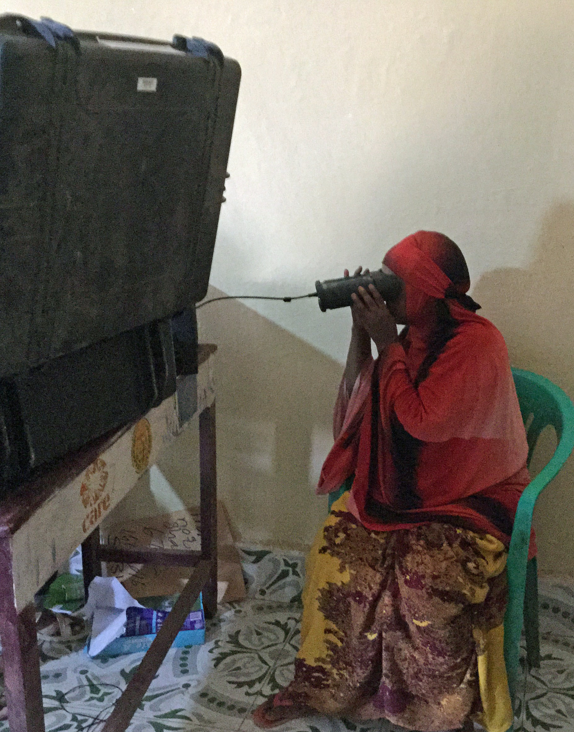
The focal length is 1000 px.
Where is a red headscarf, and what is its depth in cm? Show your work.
Pixel: (434, 413)
Opposite edges: (432, 521), (434, 233)
Size in the image = sqrt((434 - 432)^2 + (521 - 233)^2) = 288 px
Physical size: about 69.3 cm
Depth = focal length * physical size / size in the image = 1000 * 69.3 / 288 = 240.6 cm
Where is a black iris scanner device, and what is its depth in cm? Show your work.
Pixel: (352, 284)
Opposite edges: (317, 295), (400, 282)
Size in the image = sqrt((400 - 317)^2 + (295 - 282)^2) = 84 px
Physical size: about 20.2 cm
Depth = focal length * physical size / size in the image = 1000 * 20.2 / 84 = 240.5 cm
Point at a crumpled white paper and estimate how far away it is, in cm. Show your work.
Pixel: (107, 611)
Opposite edges: (96, 655), (113, 577)
Size in the image = sqrt((113 - 96)^2 + (655 - 577)^2) = 80 px
Physical size: about 21.4 cm
Depth = focal length * physical size / size in the image = 1000 * 21.4 / 80 = 267.5 cm
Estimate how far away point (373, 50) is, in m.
2.537
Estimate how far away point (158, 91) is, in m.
1.785
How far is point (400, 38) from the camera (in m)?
2.517
